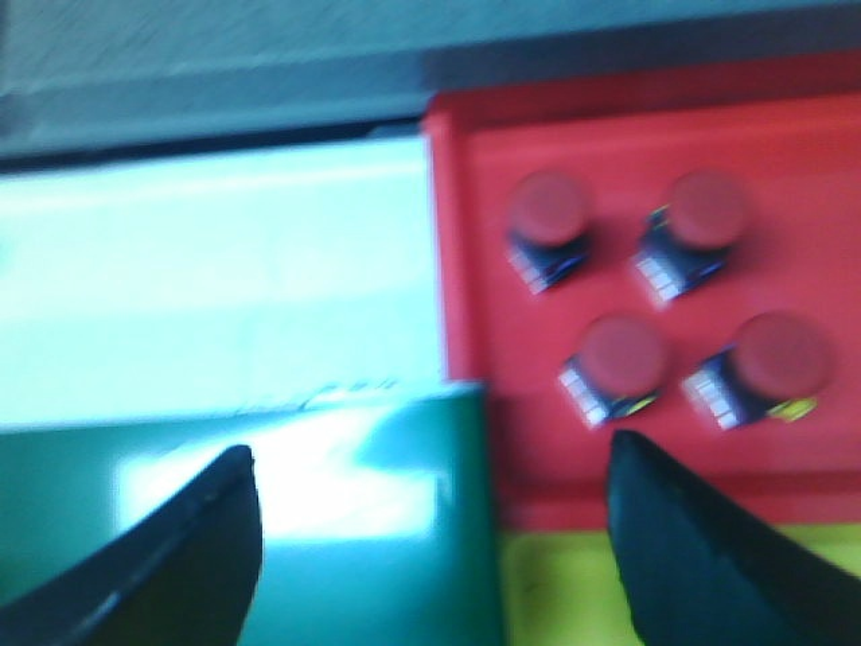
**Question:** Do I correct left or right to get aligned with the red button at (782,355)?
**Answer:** Right

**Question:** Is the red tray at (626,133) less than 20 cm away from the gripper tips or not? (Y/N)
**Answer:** N

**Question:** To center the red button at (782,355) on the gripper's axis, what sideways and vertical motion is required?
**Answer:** Right 5.6 in, down 1.8 in

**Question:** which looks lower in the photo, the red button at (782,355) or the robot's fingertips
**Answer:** The robot's fingertips

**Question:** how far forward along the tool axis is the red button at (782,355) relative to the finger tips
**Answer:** 6.1 in

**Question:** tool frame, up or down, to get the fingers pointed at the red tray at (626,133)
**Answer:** Up

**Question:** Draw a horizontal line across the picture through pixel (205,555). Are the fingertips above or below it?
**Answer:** Above

